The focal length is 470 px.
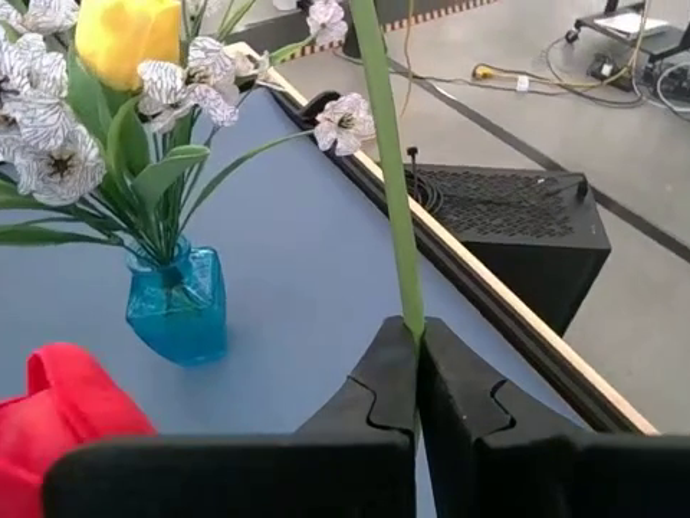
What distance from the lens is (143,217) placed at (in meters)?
0.287

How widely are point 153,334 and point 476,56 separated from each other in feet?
9.137

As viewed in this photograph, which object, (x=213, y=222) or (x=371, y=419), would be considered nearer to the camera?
(x=371, y=419)

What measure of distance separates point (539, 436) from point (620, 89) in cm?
289.1

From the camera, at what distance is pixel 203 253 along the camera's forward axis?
15.26 inches

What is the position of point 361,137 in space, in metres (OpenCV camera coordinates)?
(0.010, -0.070, 0.269)

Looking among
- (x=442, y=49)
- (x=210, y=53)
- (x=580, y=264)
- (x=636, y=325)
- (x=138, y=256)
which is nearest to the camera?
(x=210, y=53)

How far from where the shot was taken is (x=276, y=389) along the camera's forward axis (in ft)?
1.311

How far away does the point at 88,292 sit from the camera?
482 millimetres

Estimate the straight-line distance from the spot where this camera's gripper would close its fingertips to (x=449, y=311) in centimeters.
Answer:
34.9

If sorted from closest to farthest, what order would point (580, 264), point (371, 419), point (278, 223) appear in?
point (371, 419), point (278, 223), point (580, 264)

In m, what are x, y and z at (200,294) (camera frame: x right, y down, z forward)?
(-0.112, 0.027, 0.367)

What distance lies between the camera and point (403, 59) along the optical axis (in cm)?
267.6

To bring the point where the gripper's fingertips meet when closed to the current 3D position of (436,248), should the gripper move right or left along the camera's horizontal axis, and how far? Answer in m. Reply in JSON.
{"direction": "right", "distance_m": 0.080}

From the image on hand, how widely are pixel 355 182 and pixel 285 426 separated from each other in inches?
12.47

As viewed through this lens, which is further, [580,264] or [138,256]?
[580,264]

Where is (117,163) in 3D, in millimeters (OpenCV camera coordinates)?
(-111, -47, 234)

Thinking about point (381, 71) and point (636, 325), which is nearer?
point (381, 71)

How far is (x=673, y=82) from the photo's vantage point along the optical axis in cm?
232.2

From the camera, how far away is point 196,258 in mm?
381

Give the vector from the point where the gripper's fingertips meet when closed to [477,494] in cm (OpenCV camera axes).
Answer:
(0.0, 1.2, -4.8)

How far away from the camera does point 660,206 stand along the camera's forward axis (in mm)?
1752

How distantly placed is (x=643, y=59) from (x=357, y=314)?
110.87 inches

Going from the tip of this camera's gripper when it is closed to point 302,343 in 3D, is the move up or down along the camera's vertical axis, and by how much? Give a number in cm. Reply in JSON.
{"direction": "down", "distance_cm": 5.9}

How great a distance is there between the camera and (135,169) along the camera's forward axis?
25.7 cm

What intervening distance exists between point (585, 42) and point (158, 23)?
10.558 feet
